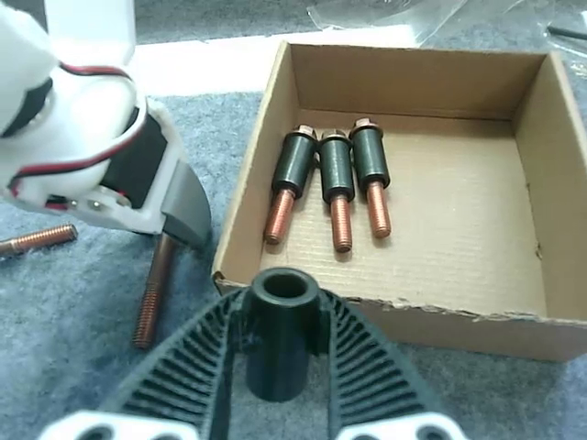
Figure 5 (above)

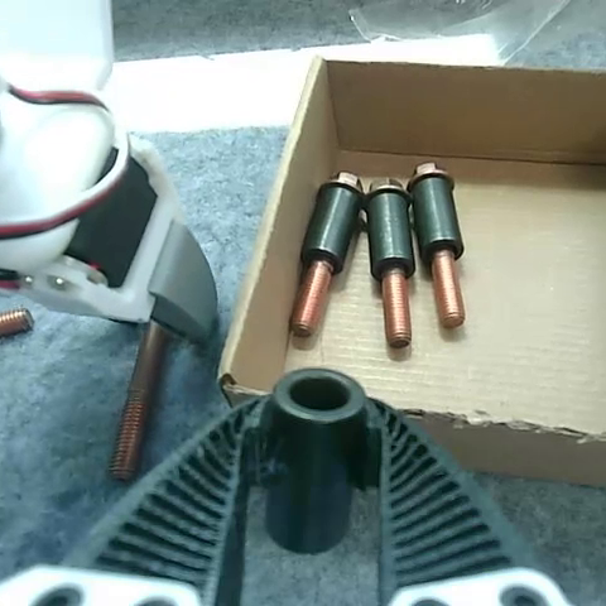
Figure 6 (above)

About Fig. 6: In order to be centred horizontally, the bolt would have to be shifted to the right.
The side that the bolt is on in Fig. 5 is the left.
